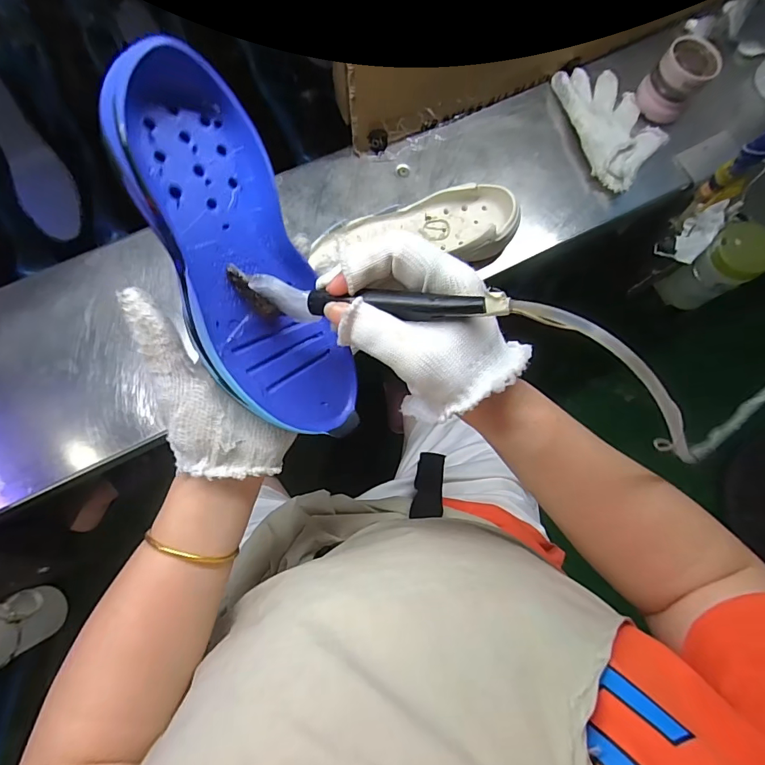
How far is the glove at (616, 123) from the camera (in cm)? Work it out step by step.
Opposite edges: (553, 75), (636, 176)
True size ≈ 16.9 cm
Apparent size = √((636 − 553)² + (176 − 75)²) = 131 px
Focal length ≈ 430 px
Distance from the camera = focal length × true size ÷ apparent size = 430 × 16.9 ÷ 131 = 55.5 cm
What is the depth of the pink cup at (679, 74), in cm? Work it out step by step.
Opposite edges: (710, 42), (641, 114)
True size ≈ 12.5 cm
Apparent size = √((710 − 641)² + (114 − 42)²) = 100 px
Distance from the camera = focal length × true size ÷ apparent size = 430 × 12.5 ÷ 100 = 53.8 cm
